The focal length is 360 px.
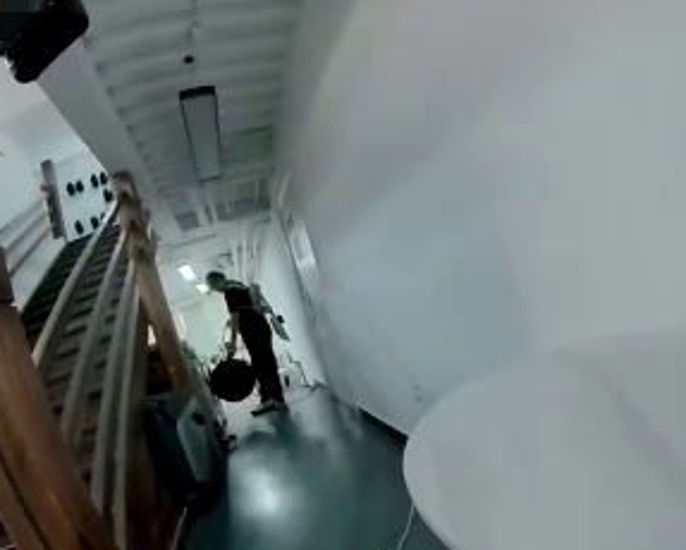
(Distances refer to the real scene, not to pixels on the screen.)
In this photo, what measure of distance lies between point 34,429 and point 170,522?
1.244 meters

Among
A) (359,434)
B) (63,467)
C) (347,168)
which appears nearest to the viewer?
(63,467)

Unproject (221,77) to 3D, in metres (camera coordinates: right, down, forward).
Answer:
(-0.809, -1.377, 2.431)

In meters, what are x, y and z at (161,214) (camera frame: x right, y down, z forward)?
(-1.925, -0.726, 3.795)

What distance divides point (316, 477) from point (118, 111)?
2.745 meters

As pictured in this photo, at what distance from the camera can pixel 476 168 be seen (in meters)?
1.017

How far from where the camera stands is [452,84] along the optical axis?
1.033m

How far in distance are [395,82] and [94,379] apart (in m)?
1.588

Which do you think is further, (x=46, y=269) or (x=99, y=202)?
(x=99, y=202)

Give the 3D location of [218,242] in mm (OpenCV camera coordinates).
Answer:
(-1570, -452, 4618)

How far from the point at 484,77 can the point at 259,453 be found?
2724mm

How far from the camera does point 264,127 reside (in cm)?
325.4

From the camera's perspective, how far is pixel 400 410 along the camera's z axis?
77.88 inches

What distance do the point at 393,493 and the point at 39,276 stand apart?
13.774 feet

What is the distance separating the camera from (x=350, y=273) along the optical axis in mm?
2297

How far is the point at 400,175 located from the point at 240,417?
3.298 m

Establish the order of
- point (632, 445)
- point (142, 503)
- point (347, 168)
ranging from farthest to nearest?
point (347, 168) → point (142, 503) → point (632, 445)

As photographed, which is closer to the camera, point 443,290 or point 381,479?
point 443,290

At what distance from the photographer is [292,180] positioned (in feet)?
10.117

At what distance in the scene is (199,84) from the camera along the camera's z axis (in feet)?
7.926

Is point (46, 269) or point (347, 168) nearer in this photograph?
point (347, 168)

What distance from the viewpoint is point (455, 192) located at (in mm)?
1135

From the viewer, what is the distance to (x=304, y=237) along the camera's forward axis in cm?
321.1
